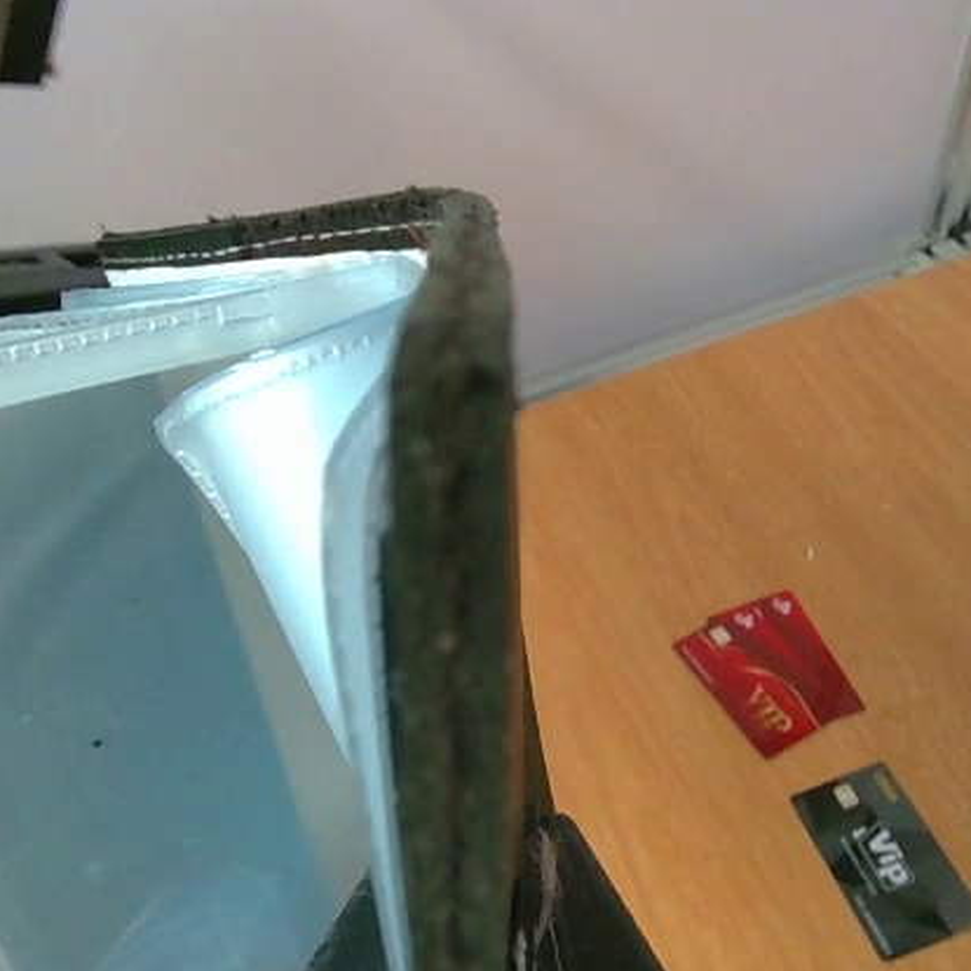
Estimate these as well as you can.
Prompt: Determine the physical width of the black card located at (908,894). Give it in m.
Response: 0.051m

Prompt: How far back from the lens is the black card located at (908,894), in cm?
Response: 42.7cm

